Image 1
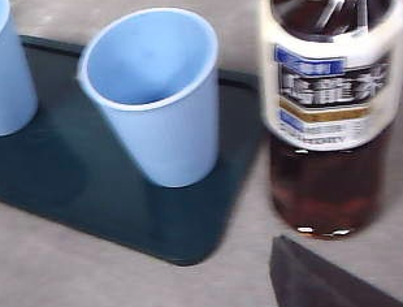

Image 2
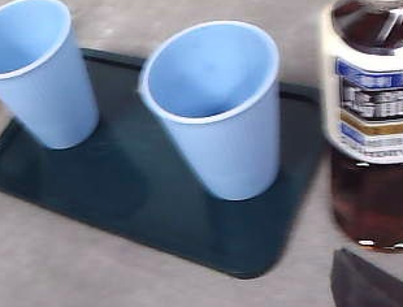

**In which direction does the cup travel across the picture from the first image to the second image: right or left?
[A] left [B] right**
B

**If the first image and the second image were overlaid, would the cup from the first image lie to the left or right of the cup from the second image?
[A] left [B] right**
A

